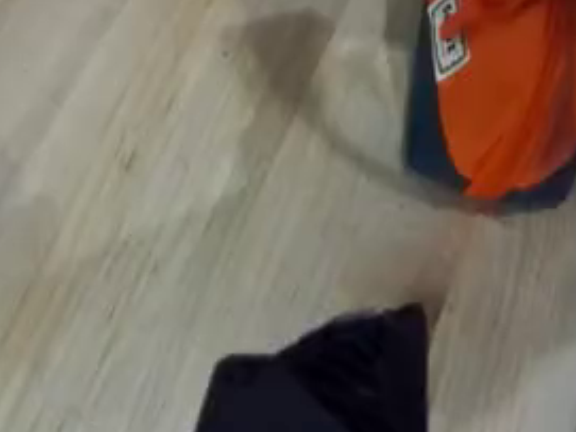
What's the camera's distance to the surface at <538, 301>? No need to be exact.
Somewhere near 13in.
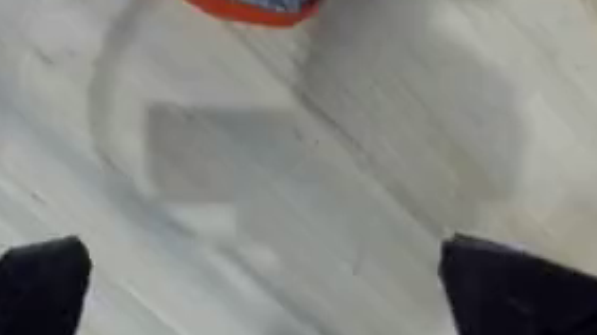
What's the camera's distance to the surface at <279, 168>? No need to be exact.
Somewhere near 16in.
